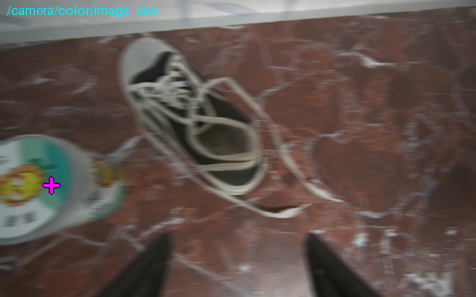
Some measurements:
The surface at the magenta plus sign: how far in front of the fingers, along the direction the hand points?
5.3 centimetres

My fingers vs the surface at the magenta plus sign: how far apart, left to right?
left 15.5 centimetres

